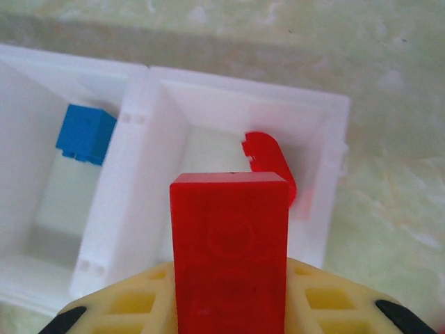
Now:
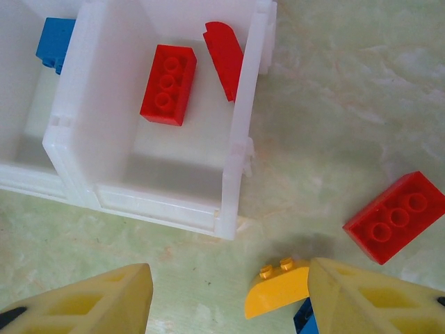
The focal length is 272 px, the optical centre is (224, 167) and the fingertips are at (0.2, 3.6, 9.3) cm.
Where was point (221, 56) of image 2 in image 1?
[264, 170]
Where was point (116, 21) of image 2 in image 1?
[154, 139]
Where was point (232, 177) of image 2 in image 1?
out of view
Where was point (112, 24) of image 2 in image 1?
[150, 145]
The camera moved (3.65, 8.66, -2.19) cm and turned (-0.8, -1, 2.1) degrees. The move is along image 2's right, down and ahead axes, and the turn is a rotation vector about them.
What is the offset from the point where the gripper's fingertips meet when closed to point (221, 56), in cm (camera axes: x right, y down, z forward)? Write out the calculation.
In image 1: (264, 170)
Lens distortion: small
Corrected for the turn = (264, 170) rotated by (0.8, 1, -2.1) degrees = (269, 165)
Shift in y = 165 - 56 = 109 px
Pixels from centre = 165 - 167 = -2 px
Depth = (focal length * move down - pixels from centre * move ahead) / shift = (272 * 8.66 - (-2) * (-2.19)) / 109 = (2355.52 - 4.38) / 109 = 2351.14 / 109 = 21.6 cm
Right of the camera = (x - centre x) * depth / focal length = (221 - 224) * 21.6 / 272 = -0.2 cm
Down from the camera = (y - centre y) * depth / focal length = (56 - 167) * 21.6 / 272 = -8.8 cm
Offset = (right, down, depth) - fingertips = (-0.2, -8.8, 21.6) - (0.2, 3.6, 9.3) = (-0.4, -12.4, 12.3) cm
Between the fingers? no
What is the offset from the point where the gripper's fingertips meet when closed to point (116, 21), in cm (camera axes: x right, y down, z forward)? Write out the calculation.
In image 1: (154, 139)
Lens distortion: small
Corrected for the turn = (154, 139) rotated by (0.8, 1, -2.1) degrees = (158, 138)
Shift in y = 138 - 21 = 117 px
Pixels from centre = 138 - 167 = -29 px
Depth = (focal length * move down - pixels from centre * move ahead) / shift = (272 * 8.66 - (-29) * (-2.19)) / 117 = (2355.52 - 63.51) / 117 = 2292.01 / 117 = 19.6 cm
Right of the camera = (x - centre x) * depth / focal length = (116 - 224) * 19.6 / 272 = -7.8 cm
Down from the camera = (y - centre y) * depth / focal length = (21 - 167) * 19.6 / 272 = -10.5 cm
Offset = (right, down, depth) - fingertips = (-7.8, -10.5, 19.6) - (0.2, 3.6, 9.3) = (-8.0, -14.1, 10.3) cm
Between the fingers? no
